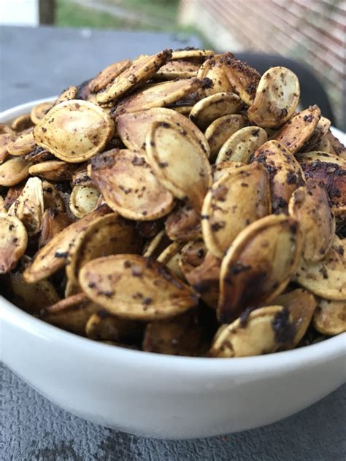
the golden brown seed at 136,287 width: 1.0 centimetres
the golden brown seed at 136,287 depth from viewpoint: 12.7 centimetres
